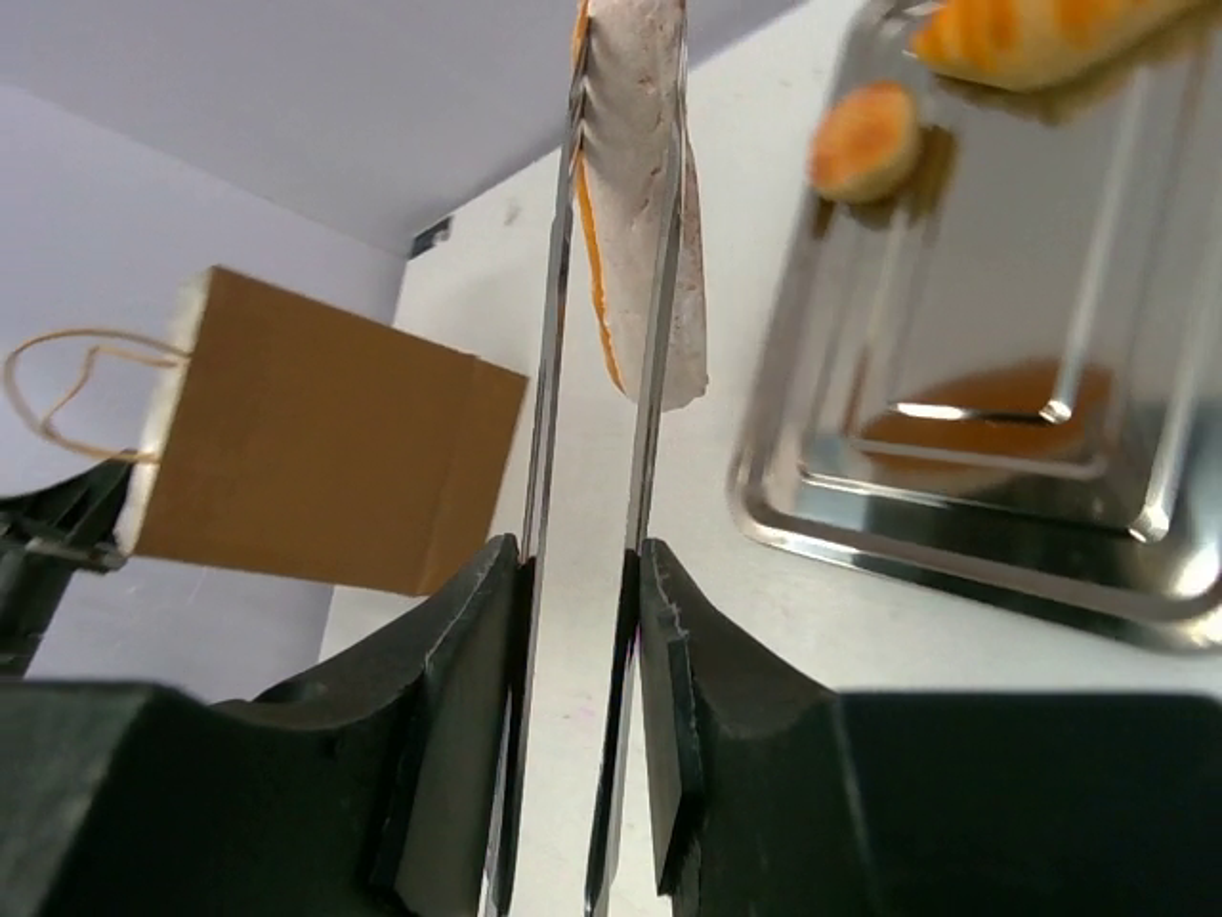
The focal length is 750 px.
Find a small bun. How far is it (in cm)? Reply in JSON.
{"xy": [867, 142], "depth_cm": 39.9}
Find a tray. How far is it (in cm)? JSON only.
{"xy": [986, 411], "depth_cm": 35.0}
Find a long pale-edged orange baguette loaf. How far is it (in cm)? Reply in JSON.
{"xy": [1020, 46], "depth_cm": 34.4}
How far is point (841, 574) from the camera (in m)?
0.391
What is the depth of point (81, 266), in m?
0.807
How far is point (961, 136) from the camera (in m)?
0.395
